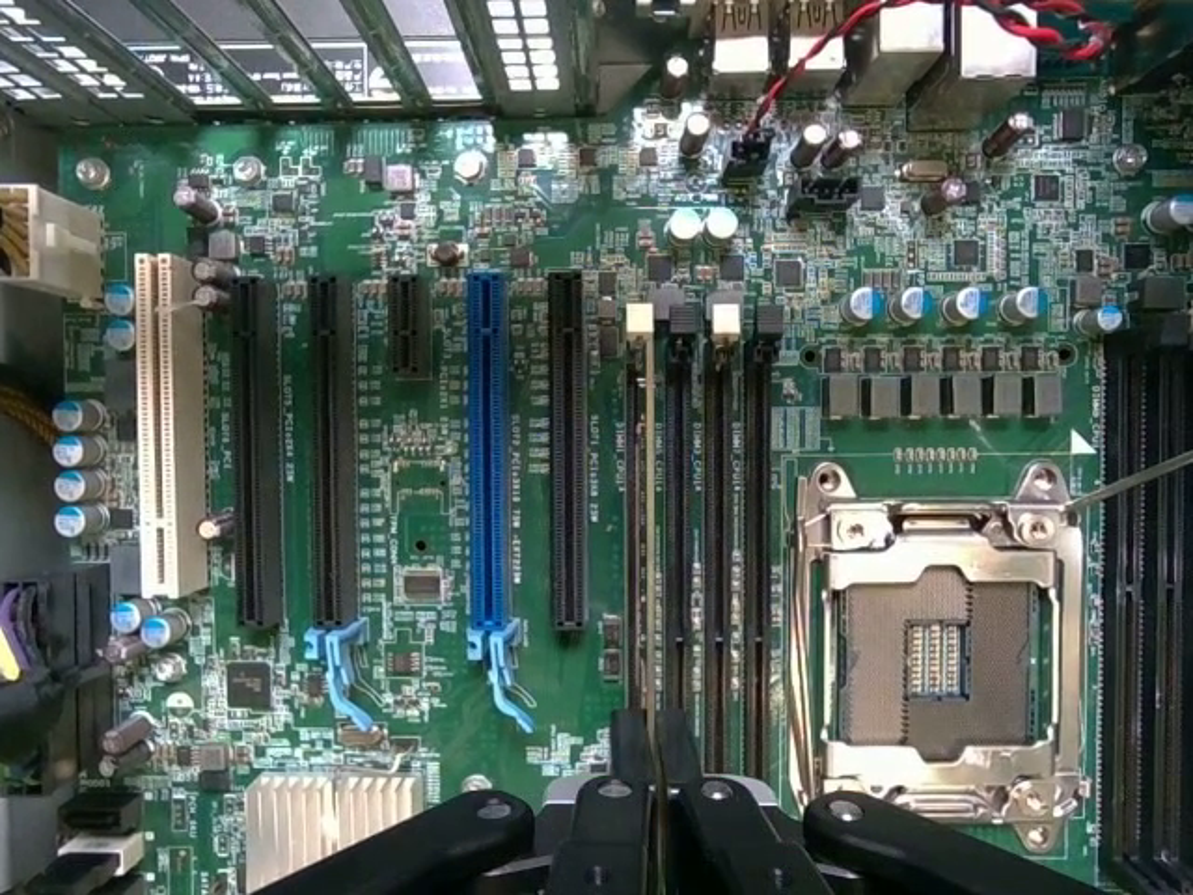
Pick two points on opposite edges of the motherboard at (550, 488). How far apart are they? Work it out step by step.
Physical size ≈ 27.1 cm
Edge pixels: (63, 496), (1101, 480)
Size in the image = sqrt((1101 - 63)^2 + (496 - 480)^2) = 1038 px
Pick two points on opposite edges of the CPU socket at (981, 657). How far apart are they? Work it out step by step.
Physical size ≈ 7.8 cm
Edge pixels: (790, 659), (1085, 656)
Size in the image = sqrt((1085 - 790)^2 + (659 - 656)^2) = 295 px
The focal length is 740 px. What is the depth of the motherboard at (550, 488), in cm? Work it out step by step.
Distance from the camera = focal length * physical size / size in the image = 740 * 27.1 / 1038 = 19.3 cm
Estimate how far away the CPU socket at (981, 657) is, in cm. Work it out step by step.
Distance from the camera = focal length * physical size / size in the image = 740 * 7.8 / 295 = 19.6 cm
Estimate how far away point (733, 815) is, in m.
0.103
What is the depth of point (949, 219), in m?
0.191
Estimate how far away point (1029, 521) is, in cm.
18.8
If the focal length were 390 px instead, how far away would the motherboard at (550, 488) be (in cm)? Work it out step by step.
Distance from the camera = focal length * physical size / size in the image = 390 * 27.1 / 1038 = 10.2 cm
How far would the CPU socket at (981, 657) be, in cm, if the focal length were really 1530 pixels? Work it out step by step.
Distance from the camera = focal length * physical size / size in the image = 1530 * 7.8 / 295 = 40.5 cm
